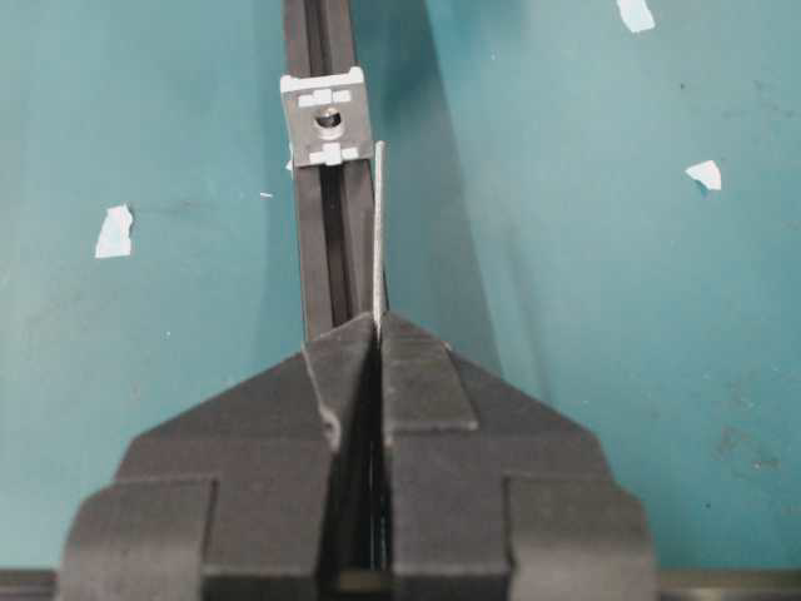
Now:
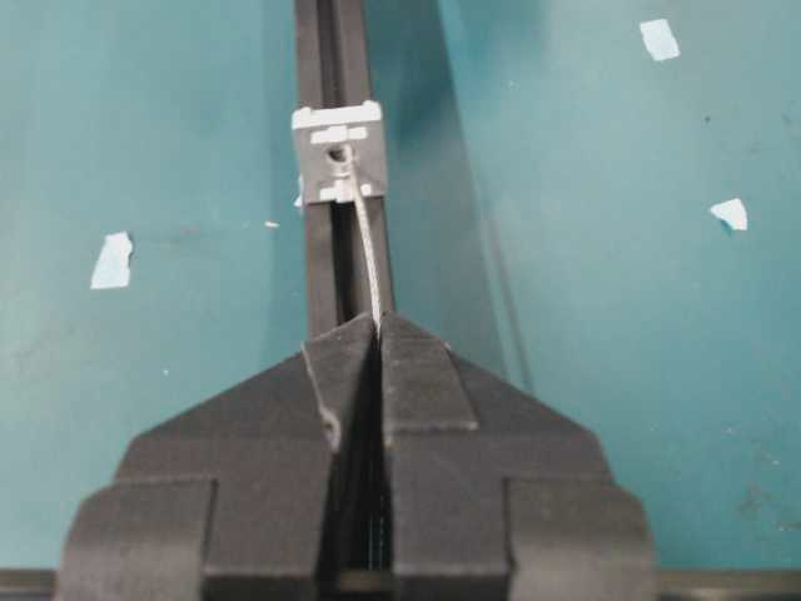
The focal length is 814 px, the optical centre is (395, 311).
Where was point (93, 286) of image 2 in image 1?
[96, 255]
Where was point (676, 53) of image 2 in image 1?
[651, 25]
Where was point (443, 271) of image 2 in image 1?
[431, 234]
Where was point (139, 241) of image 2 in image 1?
[139, 212]
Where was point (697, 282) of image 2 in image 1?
[674, 239]
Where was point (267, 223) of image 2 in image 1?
[262, 193]
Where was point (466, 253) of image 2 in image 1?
[452, 217]
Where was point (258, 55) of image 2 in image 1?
[248, 35]
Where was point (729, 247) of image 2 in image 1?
[705, 208]
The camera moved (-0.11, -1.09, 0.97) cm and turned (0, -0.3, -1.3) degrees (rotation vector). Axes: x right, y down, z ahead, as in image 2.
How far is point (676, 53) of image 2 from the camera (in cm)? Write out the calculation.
Match in image 1: (651, 25)
Lens distortion: small
Without the rotation = (651, 25) rotated by (0, 0.3, 1.3) degrees = (662, 30)
Parallax in y = 30 - 53 = -23 px
Pixels from centre = 30 - 311 = -281 px
Depth = (focal length * move down - pixels from centre * move ahead) / parallax = (814 * (-1.09) - (-281) * 0.97) / (-23) = (-887.26 - (-272.57)) / (-23) = -614.69 / (-23) = 26.7 cm
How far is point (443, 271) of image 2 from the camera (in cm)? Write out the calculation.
Match in image 1: (431, 234)
Lens distortion: small
Without the rotation = (431, 234) rotated by (0, 0.3, 1.3) degrees = (437, 235)
Parallax in y = 235 - 271 = -36 px
Pixels from centre = 235 - 311 = -76 px
Depth = (focal length * move down - pixels from centre * move ahead) / parallax = (814 * (-1.09) - (-76) * 0.97) / (-36) = (-887.26 - (-73.72)) / (-36) = -813.54 / (-36) = 22.6 cm
